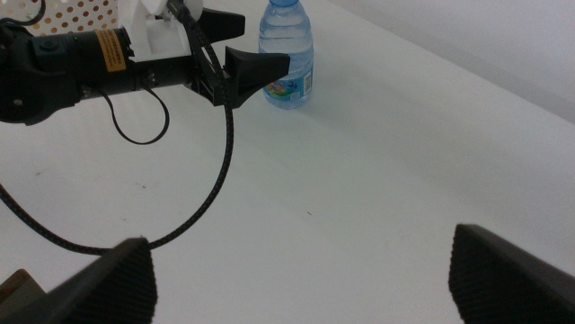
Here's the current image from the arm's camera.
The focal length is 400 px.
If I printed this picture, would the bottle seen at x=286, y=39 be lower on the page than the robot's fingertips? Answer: no
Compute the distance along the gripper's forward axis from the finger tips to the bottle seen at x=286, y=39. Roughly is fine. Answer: 37 cm
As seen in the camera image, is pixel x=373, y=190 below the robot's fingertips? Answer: no
